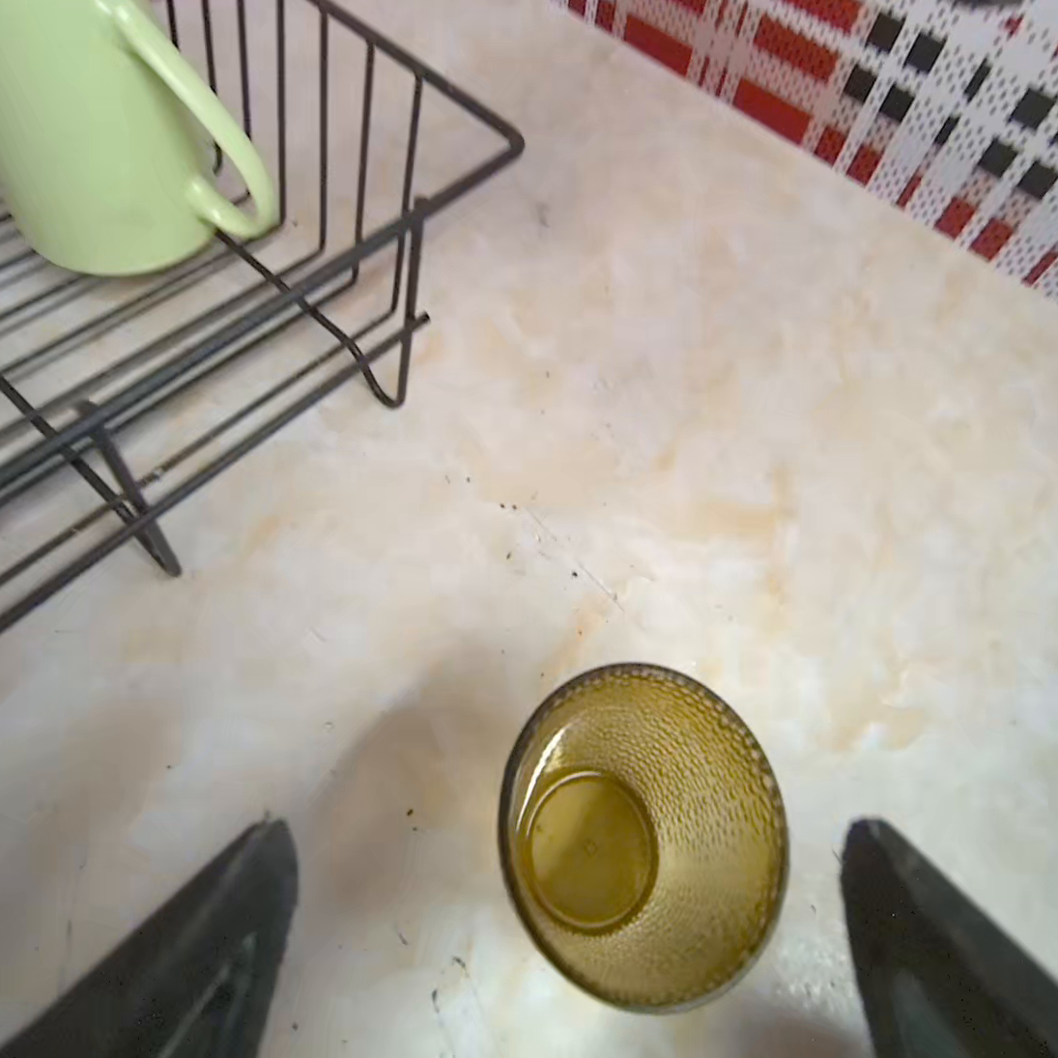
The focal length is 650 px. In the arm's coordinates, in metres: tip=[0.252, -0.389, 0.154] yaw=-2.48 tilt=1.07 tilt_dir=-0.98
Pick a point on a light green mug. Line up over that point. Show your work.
Light green mug: pixel (66, 73)
Going straight down, the gripper lands at: (520, 901)
Gap right in the picture ≈ -0.171 m
Gap up in the picture ≈ 0.231 m
Picture right, in the arm's axes = (cos(yaw), sin(yaw)) = (cos(-2.48), sin(-2.48)) = (-0.789, -0.614)
Picture up, in the arm's axes = (-sin(yaw), cos(yaw)) = (0.614, -0.789)
Move = gap right × picture right + gap up × picture up = -0.171 × (-0.789, -0.614) + 0.231 × (0.614, -0.789) = (0.277, -0.077) m
Goal = tip + move = (0.252, -0.389) + (0.277, -0.077) = (0.529, -0.466) m
Distance to move = √(0.277² + (-0.077)²) = 0.288 m
Lined up before moving (within 0.02 m)? 0.288 ≥ 0.02, so no
